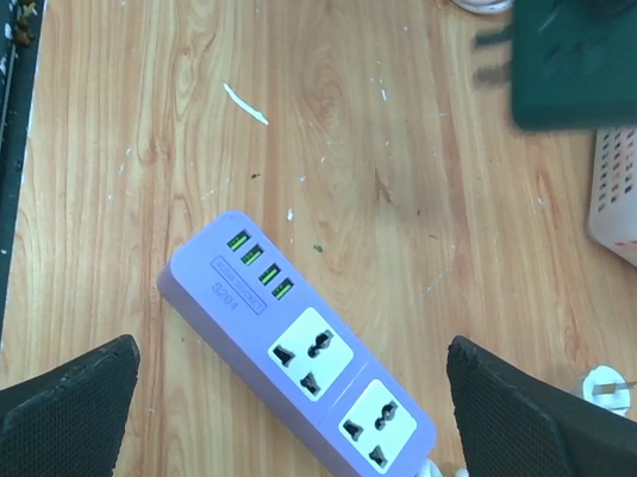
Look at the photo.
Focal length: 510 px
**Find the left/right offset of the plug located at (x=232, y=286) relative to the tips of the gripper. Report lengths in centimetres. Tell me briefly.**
Best guess: 3.0 centimetres to the left.

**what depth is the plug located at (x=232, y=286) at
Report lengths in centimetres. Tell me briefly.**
Around 23.6 centimetres.

